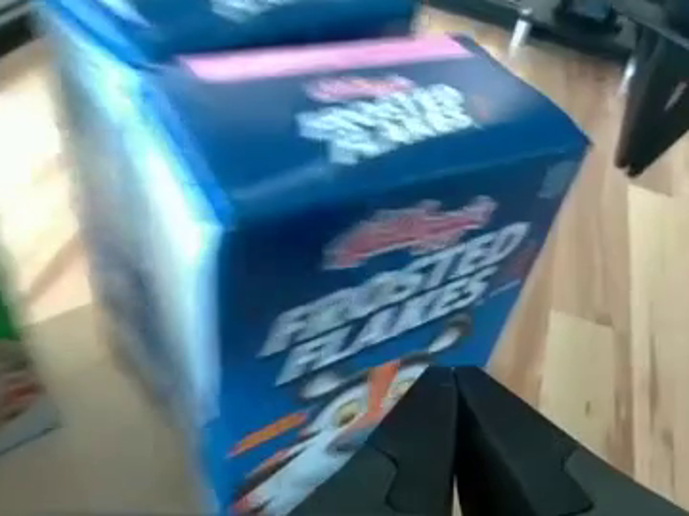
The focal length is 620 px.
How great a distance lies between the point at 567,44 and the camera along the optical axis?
0.561 metres

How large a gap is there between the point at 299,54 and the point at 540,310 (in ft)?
0.784

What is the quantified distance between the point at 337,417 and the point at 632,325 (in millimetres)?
240

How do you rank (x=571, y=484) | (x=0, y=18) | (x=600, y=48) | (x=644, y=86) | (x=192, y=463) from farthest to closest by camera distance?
(x=600, y=48) → (x=0, y=18) → (x=644, y=86) → (x=192, y=463) → (x=571, y=484)

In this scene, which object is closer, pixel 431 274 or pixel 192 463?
pixel 431 274

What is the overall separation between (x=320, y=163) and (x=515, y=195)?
37mm

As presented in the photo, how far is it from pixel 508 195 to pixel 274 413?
57 mm

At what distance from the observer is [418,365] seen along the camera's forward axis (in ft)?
0.425

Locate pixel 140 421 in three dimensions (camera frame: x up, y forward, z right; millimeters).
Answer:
(-50, 192, -61)

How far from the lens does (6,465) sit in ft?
0.584

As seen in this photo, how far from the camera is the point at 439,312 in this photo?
119 mm

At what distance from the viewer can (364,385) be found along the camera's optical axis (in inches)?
4.86

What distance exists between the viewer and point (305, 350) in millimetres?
104

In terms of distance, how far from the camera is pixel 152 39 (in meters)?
0.109

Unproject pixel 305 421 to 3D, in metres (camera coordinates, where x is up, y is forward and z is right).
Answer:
(-0.032, 0.121, -0.007)

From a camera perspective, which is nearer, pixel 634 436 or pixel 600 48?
pixel 634 436

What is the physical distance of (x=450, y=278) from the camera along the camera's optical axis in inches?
4.43

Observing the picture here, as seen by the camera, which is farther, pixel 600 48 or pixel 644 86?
pixel 600 48

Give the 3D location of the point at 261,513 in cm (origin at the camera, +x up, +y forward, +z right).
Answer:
(-5.8, 14.1, -1.9)

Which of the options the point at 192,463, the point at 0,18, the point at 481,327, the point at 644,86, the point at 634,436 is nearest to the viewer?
the point at 481,327

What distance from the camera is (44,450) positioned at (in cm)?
18.3

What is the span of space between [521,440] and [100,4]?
0.099m

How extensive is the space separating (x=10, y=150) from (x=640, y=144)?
0.315 meters
